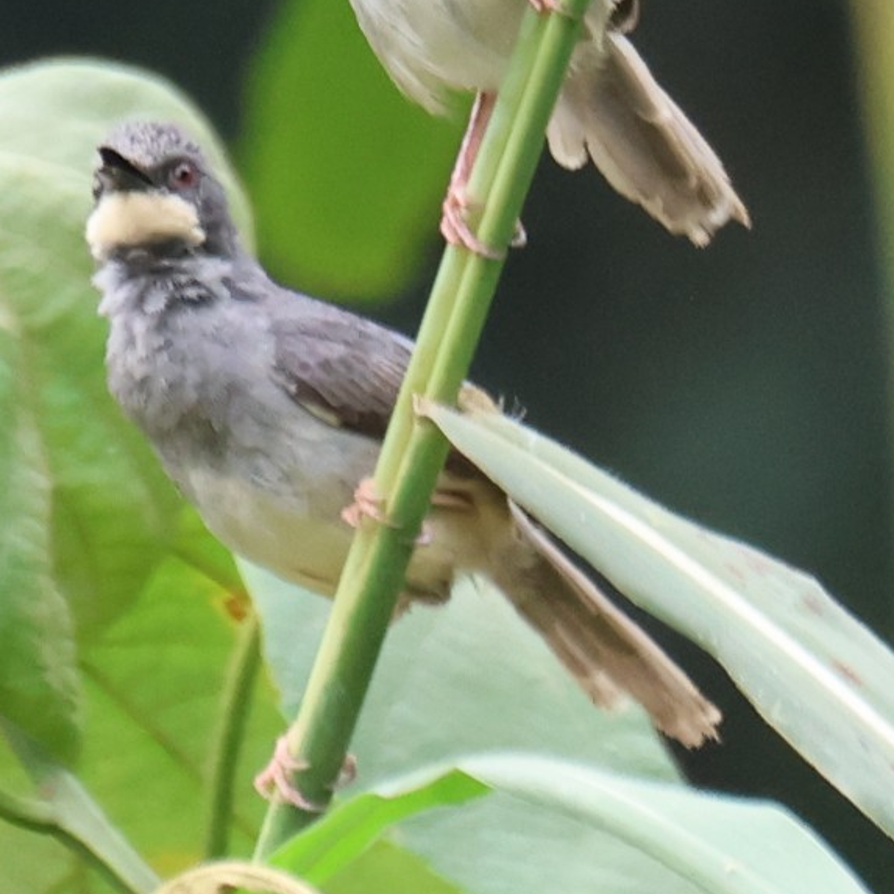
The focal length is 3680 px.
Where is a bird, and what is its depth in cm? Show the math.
Position in the image: (319, 428)
Endpoints: (94, 214), (699, 743)
Apparent span = √((699 − 94)² + (743 − 214)²) = 804 px
Actual span ≈ 11.0 cm
Distance = focal length × actual span ÷ apparent span = 3680 × 11.0 ÷ 804 = 50.3 cm
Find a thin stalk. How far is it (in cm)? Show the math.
Position in the image: (230, 738)
Endpoints: (208, 858), (250, 610)
Apparent span = √((250 − 208)² + (858 − 610)²) = 252 px
Actual span ≈ 3.0 cm
Distance = focal length × actual span ÷ apparent span = 3680 × 3.0 ÷ 252 = 43.8 cm
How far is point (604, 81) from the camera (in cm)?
49.4
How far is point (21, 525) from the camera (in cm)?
42.0
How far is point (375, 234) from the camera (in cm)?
50.0
